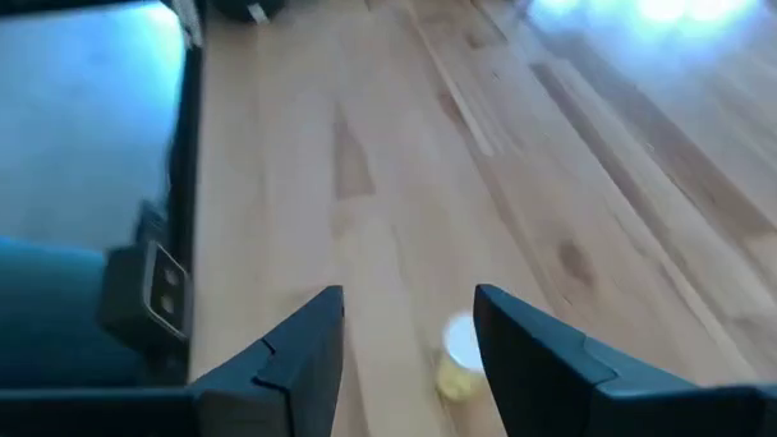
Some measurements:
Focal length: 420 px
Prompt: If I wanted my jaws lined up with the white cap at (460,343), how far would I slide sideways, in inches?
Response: 1.0 in to the right.

